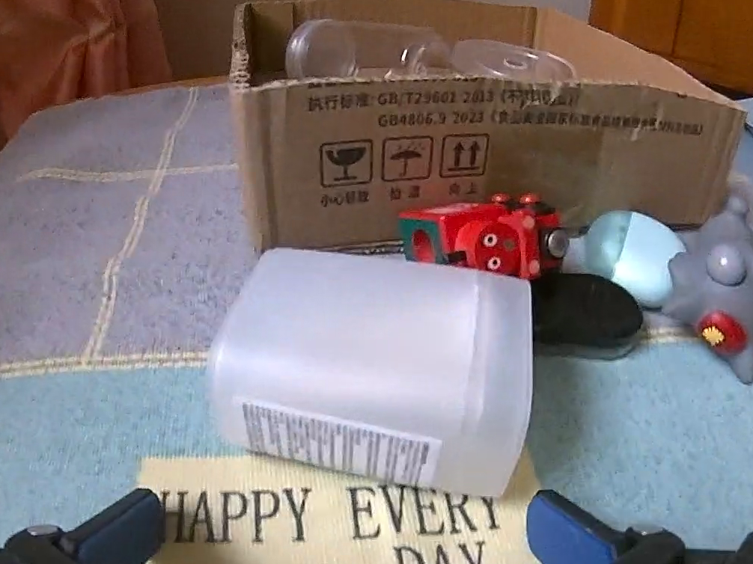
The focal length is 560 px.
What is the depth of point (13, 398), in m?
0.178
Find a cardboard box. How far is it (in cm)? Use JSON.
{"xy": [472, 153], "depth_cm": 21.0}
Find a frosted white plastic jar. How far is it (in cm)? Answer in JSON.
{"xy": [375, 370], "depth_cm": 13.7}
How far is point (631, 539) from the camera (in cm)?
9.2
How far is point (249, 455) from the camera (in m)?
0.167
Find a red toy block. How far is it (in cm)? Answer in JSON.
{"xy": [483, 235], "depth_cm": 18.2}
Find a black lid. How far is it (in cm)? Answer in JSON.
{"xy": [584, 310], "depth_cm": 19.7}
